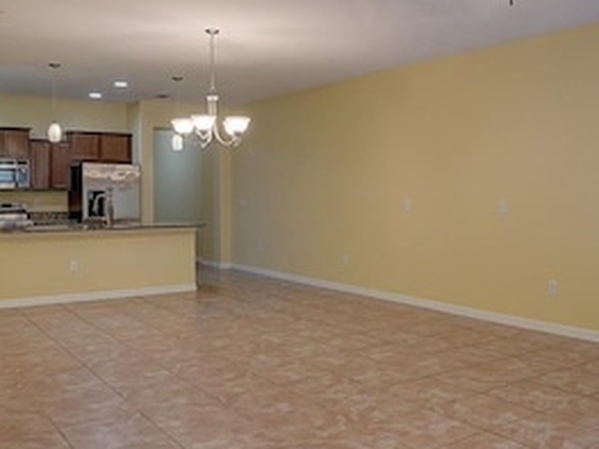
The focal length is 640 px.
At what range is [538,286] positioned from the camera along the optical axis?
5855 mm

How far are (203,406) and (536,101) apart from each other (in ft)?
13.1

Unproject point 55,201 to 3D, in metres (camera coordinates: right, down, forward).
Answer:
(-3.77, -0.37, 10.36)

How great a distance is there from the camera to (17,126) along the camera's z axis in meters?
9.84

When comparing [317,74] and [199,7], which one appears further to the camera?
[317,74]

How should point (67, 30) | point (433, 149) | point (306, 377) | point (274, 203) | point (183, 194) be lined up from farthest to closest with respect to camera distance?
point (183, 194) → point (274, 203) → point (433, 149) → point (67, 30) → point (306, 377)

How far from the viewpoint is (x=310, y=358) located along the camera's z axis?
5.04 metres

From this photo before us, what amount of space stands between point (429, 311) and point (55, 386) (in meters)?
3.91

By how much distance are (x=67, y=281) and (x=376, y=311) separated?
11.7ft

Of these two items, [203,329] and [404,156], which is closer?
[203,329]

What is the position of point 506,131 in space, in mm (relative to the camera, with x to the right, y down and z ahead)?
(2025, -912, 6100)

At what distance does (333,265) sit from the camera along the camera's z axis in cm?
855

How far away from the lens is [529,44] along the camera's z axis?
583 cm

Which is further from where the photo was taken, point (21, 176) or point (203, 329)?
point (21, 176)

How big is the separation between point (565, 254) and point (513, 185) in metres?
0.85

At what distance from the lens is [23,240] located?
7.29 metres

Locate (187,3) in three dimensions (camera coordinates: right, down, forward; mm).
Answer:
(-827, -1673, 4880)

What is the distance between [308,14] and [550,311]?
11.1 feet

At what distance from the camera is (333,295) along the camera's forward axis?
8047 mm

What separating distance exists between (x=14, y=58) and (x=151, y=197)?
128 inches

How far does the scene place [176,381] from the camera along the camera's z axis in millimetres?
4517

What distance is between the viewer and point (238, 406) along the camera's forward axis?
13.0 feet

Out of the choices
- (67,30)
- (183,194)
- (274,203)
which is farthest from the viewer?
(183,194)
